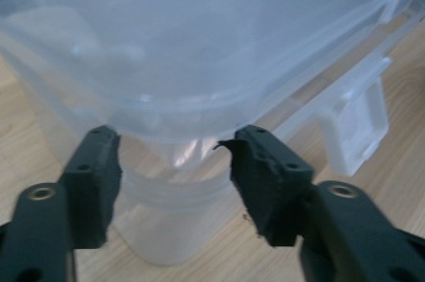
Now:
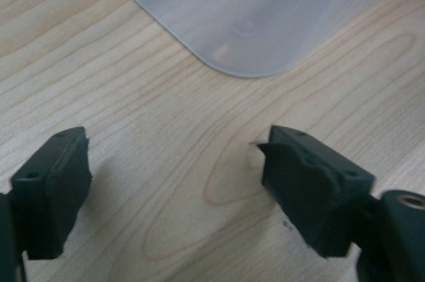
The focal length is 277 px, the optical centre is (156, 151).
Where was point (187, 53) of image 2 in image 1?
[126, 245]
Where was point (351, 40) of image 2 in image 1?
[231, 234]
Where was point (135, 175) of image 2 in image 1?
out of view
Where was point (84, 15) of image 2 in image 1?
hidden
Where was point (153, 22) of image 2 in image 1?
hidden
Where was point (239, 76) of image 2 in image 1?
[159, 263]
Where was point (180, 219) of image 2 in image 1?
out of view
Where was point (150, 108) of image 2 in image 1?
out of view
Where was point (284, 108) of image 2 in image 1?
out of view
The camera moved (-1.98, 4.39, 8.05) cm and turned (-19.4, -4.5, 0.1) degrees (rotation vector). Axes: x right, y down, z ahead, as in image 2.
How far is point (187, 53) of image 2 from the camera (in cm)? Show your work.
In image 1: (126, 245)
Lens distortion: small
Corrected for the turn = (126, 245) rotated by (19.4, 4.5, -0.1) degrees = (149, 148)
Shift in y = 148 − 53 = 95 px
Pixels from centre = 148 − 151 = -3 px
Depth = (focal length × move down − pixels from centre × move ahead) / shift = (277 × 4.39 − (-3) × 8.05) / 95 = (1216.03 − (-24.15)) / 95 = 1240.18 / 95 = 13.1 cm
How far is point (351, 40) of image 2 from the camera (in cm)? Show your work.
In image 1: (231, 234)
Lens distortion: small
Corrected for the turn = (231, 234) rotated by (19.4, 4.5, -0.1) degrees = (251, 138)
Shift in x = 251 − 351 = -100 px
Pixels from centre = 251 − 156 = 95 px
Depth = (focal length × move right − pixels from centre × move ahead) / shift = (277 × (-1.98) − 95 × 8.05) / (-100) = (-548.46 − 764.75) / (-100) = -1313.21 / (-100) = 13.1 cm
